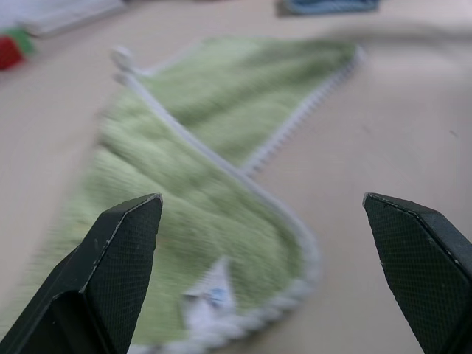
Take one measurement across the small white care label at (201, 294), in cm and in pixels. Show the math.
Actual size ≈ 2.3 cm
Edge pixels: (184, 297), (231, 291)
Size in pixels = √((231 − 184)² + (297 − 291)²) = 47 px
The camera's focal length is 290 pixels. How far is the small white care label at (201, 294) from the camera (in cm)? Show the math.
Distance = focal length × actual size / size in pixels = 290 × 2.3 / 47 = 14.2 cm
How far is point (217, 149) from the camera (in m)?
0.21
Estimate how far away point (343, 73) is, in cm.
27.4
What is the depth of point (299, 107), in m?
0.24
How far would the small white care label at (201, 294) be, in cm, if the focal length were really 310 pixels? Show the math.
Distance = focal length × actual size / size in pixels = 310 × 2.3 / 47 = 15.2 cm
